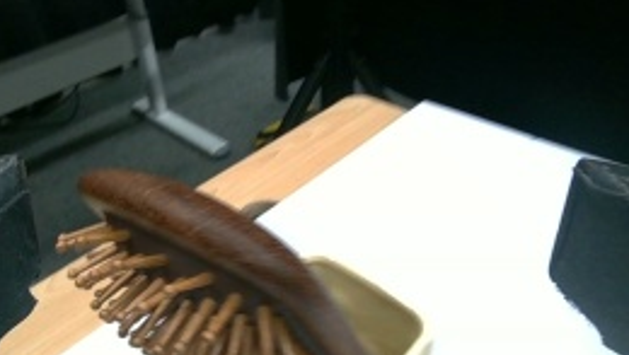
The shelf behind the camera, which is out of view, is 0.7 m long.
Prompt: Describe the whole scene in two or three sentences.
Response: A brown paddle-shaped item with many wooden pins is in the foreground, next to a pale yellowish container on a white surface. The white surface lies over a light wooden tabletop, with dark gripper fingers at the left and right edges. Behind the table are a grey floor, a pale metal table leg and dark background areas.

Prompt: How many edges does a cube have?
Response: 12 edges

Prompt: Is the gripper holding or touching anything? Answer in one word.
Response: Nothing

Prompt: what is distance of point (405,348) to the camera
Report lengths in m.
Response: 0.26 metres.

Prompt: From this vantage point, how far off is the wooden hairbrush located at (221,283)? Report lengths in m.
Response: 0.13 metres.

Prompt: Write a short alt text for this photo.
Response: A wooden hairbrush beside a pale yellow container on a table, seen between dark gripper fingers.

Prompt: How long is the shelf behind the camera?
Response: 0.7 m

